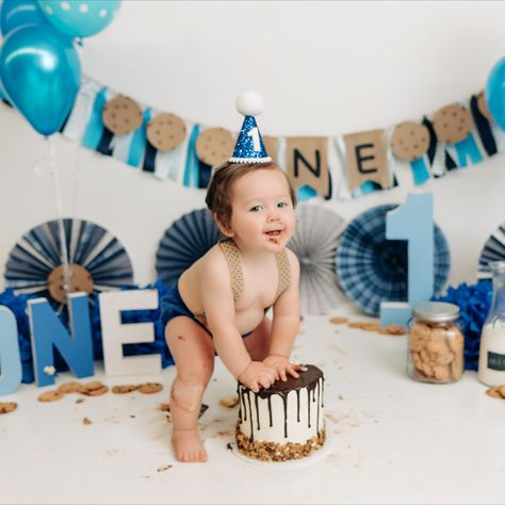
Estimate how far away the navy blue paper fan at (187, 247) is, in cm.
170.4
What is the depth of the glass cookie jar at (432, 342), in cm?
126.6
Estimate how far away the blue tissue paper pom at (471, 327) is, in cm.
134.7
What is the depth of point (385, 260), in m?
1.716
